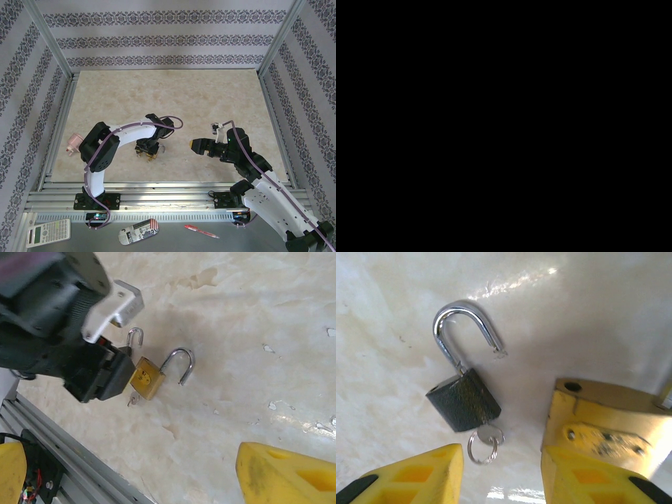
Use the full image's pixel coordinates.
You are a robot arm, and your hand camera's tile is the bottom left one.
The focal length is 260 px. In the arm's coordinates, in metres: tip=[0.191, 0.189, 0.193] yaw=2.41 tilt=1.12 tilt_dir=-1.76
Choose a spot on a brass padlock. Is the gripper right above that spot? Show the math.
Brass padlock: pixel (146, 377)
Where the gripper would land: (296, 465)
Gap right in the picture: about -0.142 m
Gap up in the picture: about 0.109 m
Picture right, in the arm's axes = (cos(yaw), sin(yaw)) = (cos(2.41), sin(2.41)) = (-0.744, 0.668)
Picture up, in the arm's axes = (-sin(yaw), cos(yaw)) = (-0.668, -0.744)
Move = gap right * picture right + gap up * picture up = -0.142 * (-0.744, 0.668) + 0.109 * (-0.668, -0.744) = (0.033, -0.176) m
Target = tip + move = (0.191, 0.189) + (0.033, -0.176) = (0.224, 0.013) m
Distance to move = sqrt(0.033^2 + (-0.176)^2) = 0.179 m
Lined up (within 0.02 m)? 0.179 >= 0.02, so no
